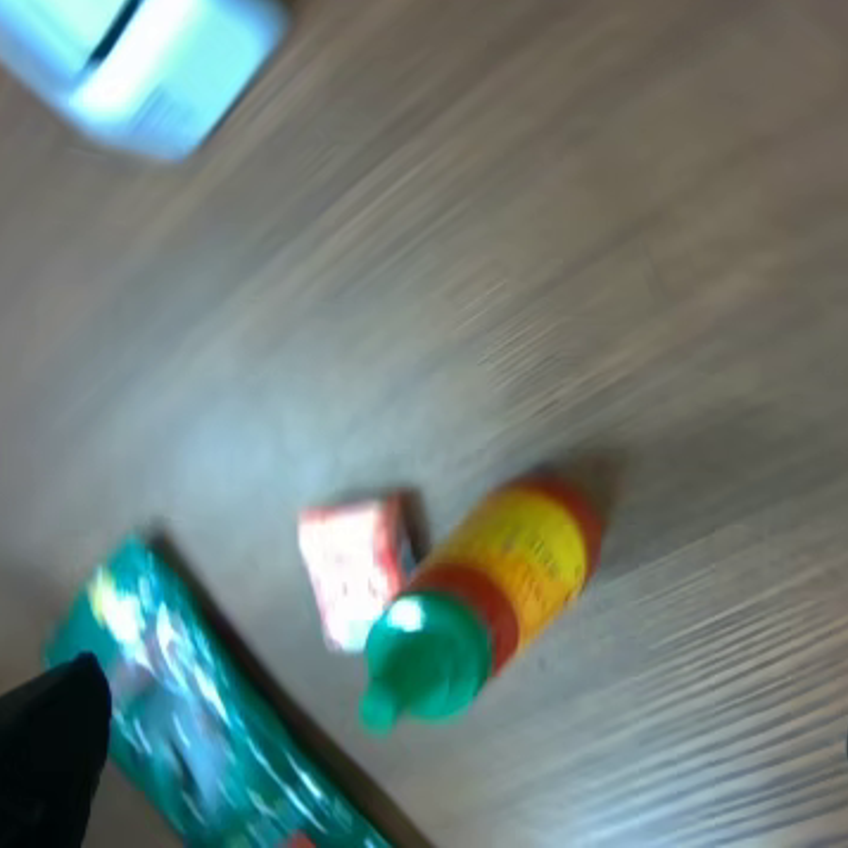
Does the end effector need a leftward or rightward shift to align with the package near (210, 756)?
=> left
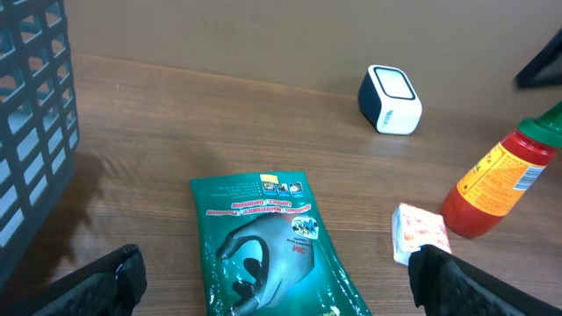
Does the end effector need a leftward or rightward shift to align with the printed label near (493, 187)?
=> right
